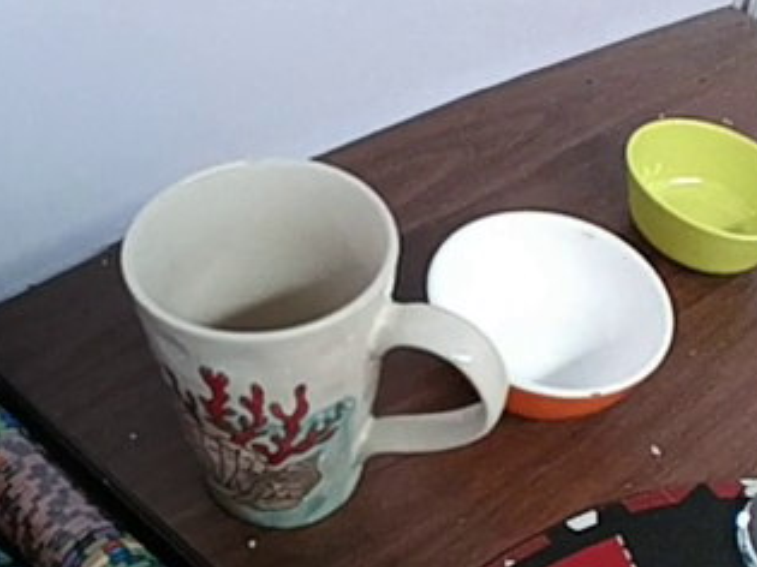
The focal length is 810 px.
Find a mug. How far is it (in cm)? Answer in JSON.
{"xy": [263, 265], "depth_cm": 32.0}
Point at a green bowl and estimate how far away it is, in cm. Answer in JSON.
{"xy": [717, 200], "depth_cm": 45.6}
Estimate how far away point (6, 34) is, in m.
0.363
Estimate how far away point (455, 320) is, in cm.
25.9
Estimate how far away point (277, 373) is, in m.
0.255
